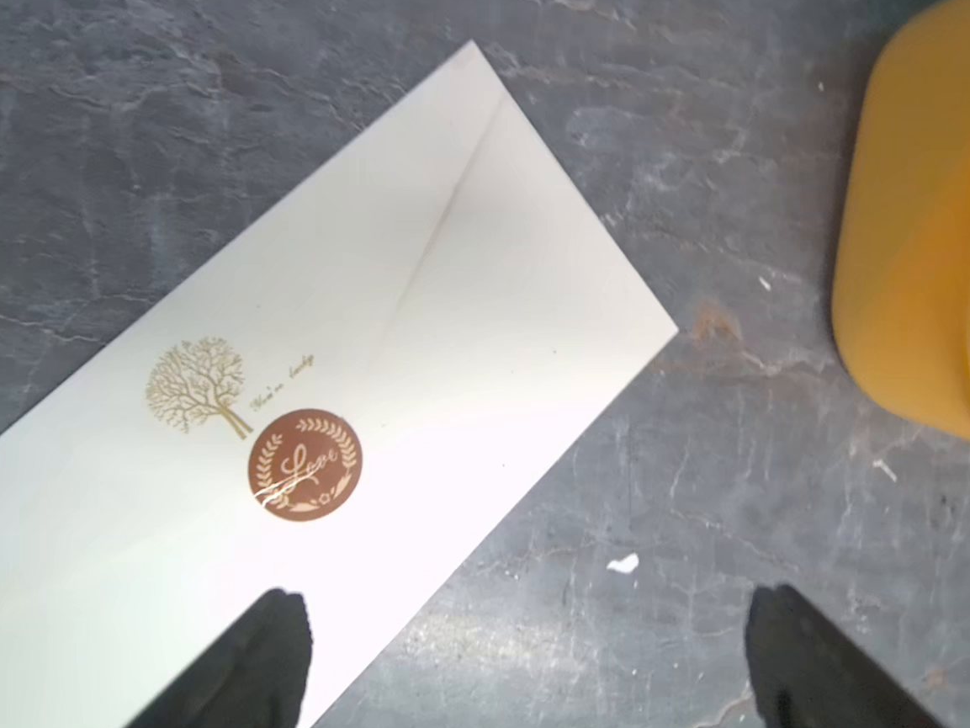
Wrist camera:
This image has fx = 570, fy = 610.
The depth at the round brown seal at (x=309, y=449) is 16.1 cm.
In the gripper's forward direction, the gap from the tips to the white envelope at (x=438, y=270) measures 9.2 cm.
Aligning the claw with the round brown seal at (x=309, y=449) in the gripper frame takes 6.1 cm to the left and 2.2 cm down.
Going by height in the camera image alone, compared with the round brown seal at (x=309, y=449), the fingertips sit lower.
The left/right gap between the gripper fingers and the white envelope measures 2.6 cm to the left.
